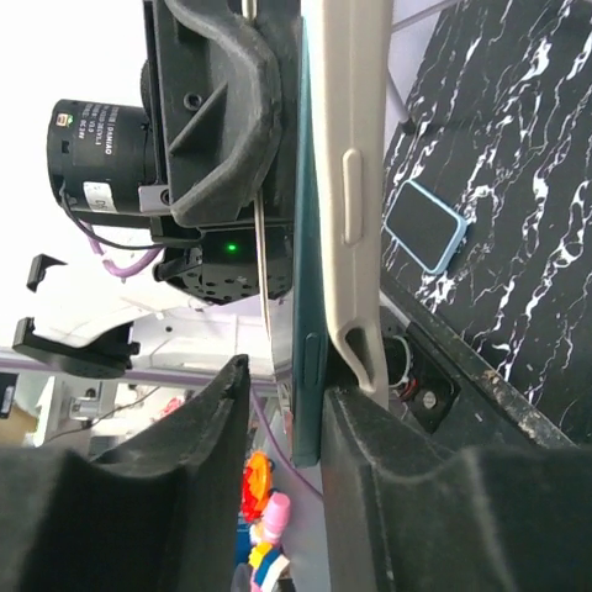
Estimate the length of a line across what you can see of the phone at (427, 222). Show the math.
True span ~ 7.6 cm
Endpoints: (406, 249), (443, 203)
Span in the image = sqrt((443 - 406)**2 + (249 - 203)**2) = 59 px
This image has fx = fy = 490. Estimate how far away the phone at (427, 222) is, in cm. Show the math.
Depth = focal length * true span / span in the image = 490 * 7.6 / 59 = 63.1 cm
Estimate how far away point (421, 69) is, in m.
0.696
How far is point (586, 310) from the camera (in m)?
0.403
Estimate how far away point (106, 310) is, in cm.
40.7
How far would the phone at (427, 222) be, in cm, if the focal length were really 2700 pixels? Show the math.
Depth = focal length * true span / span in the image = 2700 * 7.6 / 59 = 347.8 cm
